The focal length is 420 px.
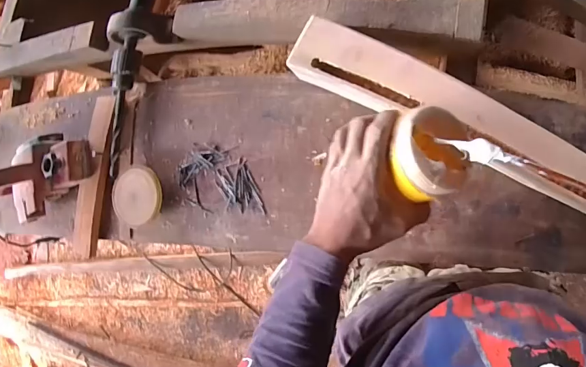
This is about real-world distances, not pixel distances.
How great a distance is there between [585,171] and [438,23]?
0.306 meters

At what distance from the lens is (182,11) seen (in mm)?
663

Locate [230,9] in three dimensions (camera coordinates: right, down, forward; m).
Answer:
(-0.120, -0.288, 0.654)

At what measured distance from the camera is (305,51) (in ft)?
1.855

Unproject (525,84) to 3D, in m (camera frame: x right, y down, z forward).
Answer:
(0.683, -0.336, 1.128)

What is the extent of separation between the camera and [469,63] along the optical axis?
2.113 feet

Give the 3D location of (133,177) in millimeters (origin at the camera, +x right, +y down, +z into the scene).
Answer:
(-288, -22, 714)

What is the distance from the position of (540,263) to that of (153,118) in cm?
71.8

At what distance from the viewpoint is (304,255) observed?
15.86 inches

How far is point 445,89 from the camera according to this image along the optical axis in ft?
1.735

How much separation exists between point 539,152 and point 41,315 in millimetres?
2218

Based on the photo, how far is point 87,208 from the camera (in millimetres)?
754

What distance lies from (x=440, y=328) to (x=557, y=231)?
0.354m

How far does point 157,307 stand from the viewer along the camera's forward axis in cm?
159.8

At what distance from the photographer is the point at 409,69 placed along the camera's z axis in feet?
1.762

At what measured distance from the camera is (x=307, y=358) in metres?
0.382
